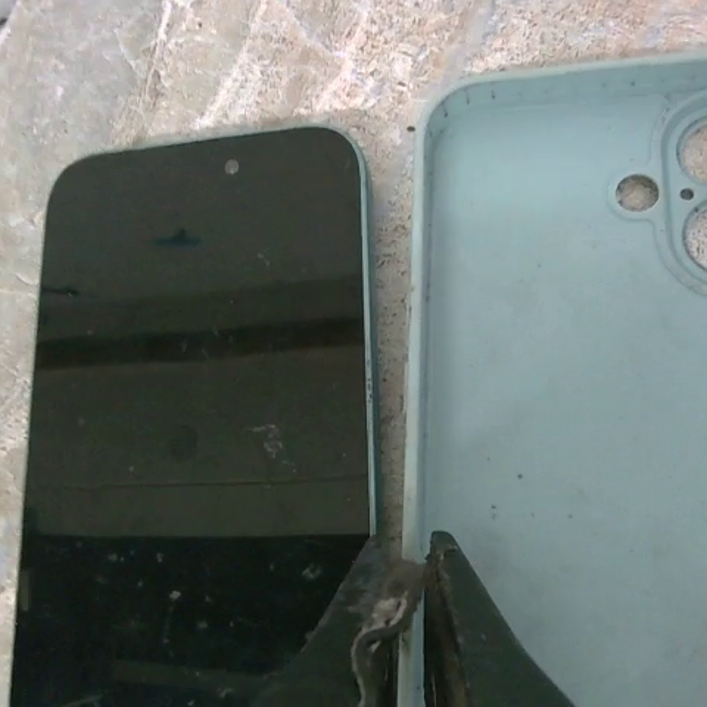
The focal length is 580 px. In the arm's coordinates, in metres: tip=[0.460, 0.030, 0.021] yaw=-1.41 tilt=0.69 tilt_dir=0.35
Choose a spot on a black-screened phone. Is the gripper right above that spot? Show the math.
Black-screened phone: pixel (195, 429)
Going straight down, the gripper lands at: (420, 557)
Error right in the image ≈ -0.042 m
Error up in the image ≈ 0.023 m
Image right, in the arm's axes = (cos(yaw), sin(yaw)) = (cos(-1.41), sin(-1.41)) = (0.160, -0.987)
Image up, in the arm's axes = (-sin(yaw), cos(yaw)) = (0.987, 0.160)
Move = error right × image right + error up × image up = -0.042 × (0.160, -0.987) + 0.023 × (0.987, 0.160) = (0.016, 0.045) m
New position = tip + move = (0.460, 0.030) + (0.016, 0.045) = (0.476, 0.075) m
Distance to move = √(0.016² + 0.045²) = 0.048 m
Lined up (within 0.02 m)? 0.048 ≥ 0.02, so no
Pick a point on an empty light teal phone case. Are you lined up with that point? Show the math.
Empty light teal phone case: pixel (631, 383)
Going straight down, the gripper lands at: (420, 557)
Error right in the image ≈ 0.039 m
Error up in the image ≈ 0.031 m
Image right, in the arm's axes = (cos(yaw), sin(yaw)) = (cos(-1.41), sin(-1.41)) = (0.160, -0.987)
Image up, in the arm's axes = (-sin(yaw), cos(yaw)) = (0.987, 0.160)
Move = error right × image right + error up × image up = 0.039 × (0.160, -0.987) + 0.031 × (0.987, 0.160) = (0.037, -0.034) m
New position = tip + move = (0.460, 0.030) + (0.037, -0.034) = (0.497, -0.004) m
Distance to move = √(0.037² + (-0.034)²) = 0.050 m
Lined up (within 0.02 m)? 0.050 ≥ 0.02, so no
